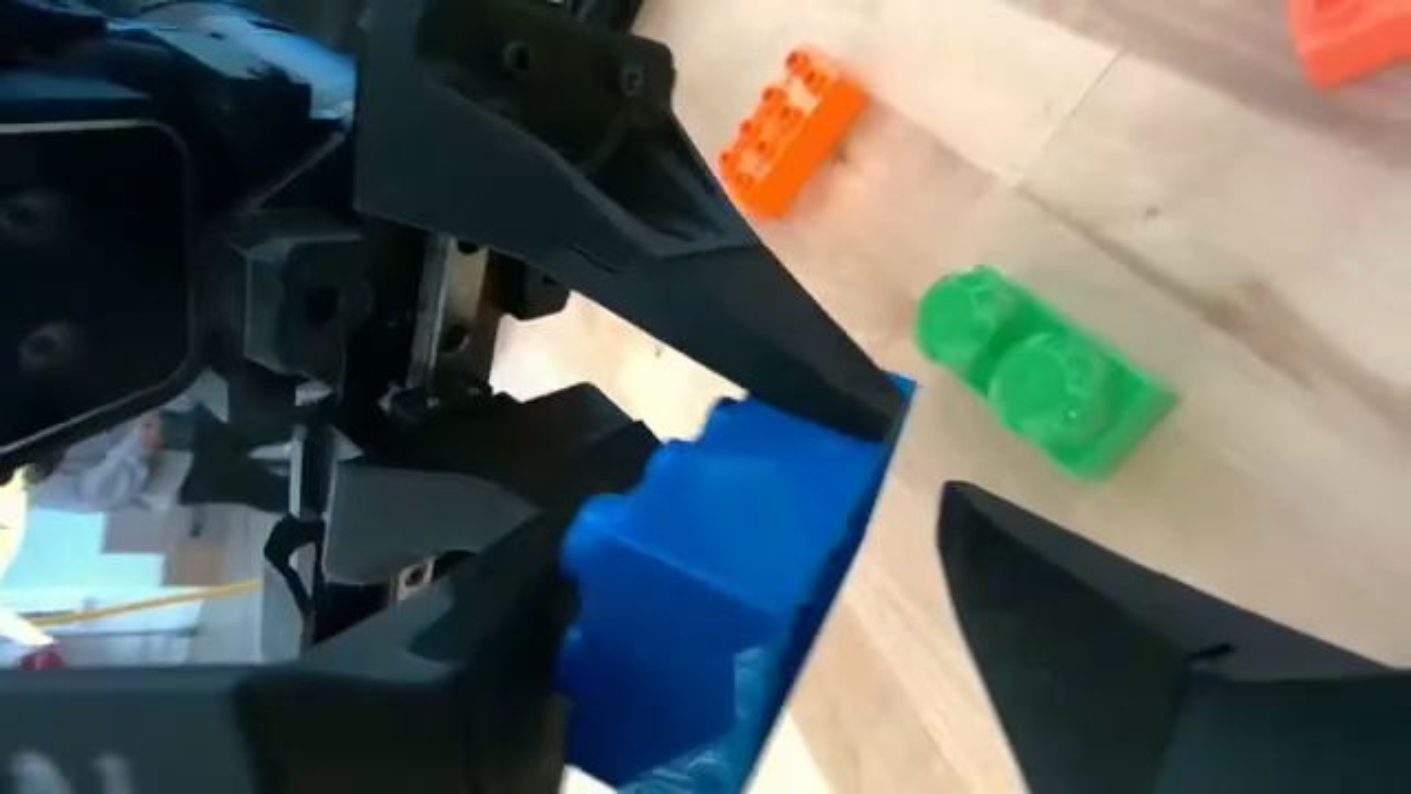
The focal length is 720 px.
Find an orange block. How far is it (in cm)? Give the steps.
Pixel: (816, 100)
Opposite edges: (754, 111), (825, 160)
Apparent size = sqrt((825 - 754)**2 + (160 - 111)**2) = 86 px
True size ~ 3.6 cm
Depth = focal length * true size / apparent size = 720 * 3.6 / 86 = 30.1 cm
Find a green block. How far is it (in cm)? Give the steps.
Pixel: (1070, 395)
Opposite edges: (931, 290), (1136, 443)
Apparent size = sqrt((1136 - 931)**2 + (443 - 290)**2) = 256 px
True size ~ 6.5 cm
Depth = focal length * true size / apparent size = 720 * 6.5 / 256 = 18.3 cm
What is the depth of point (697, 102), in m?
0.373
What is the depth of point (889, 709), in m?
0.229
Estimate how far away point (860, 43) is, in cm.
28.8
